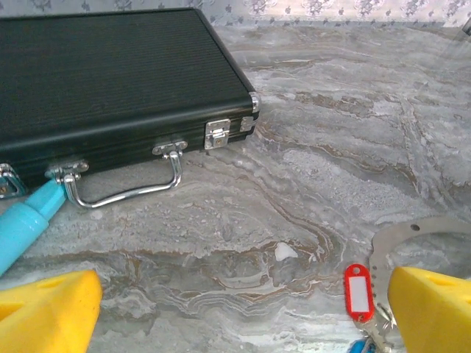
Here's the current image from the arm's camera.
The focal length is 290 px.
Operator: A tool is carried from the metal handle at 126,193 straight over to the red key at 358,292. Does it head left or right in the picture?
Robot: Right.
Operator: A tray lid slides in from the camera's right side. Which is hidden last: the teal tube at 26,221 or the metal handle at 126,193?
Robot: The teal tube.
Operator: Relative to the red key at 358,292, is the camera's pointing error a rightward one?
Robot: No.
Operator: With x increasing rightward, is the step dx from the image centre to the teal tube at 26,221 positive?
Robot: No.
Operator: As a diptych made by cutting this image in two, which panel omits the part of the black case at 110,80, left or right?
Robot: Right.
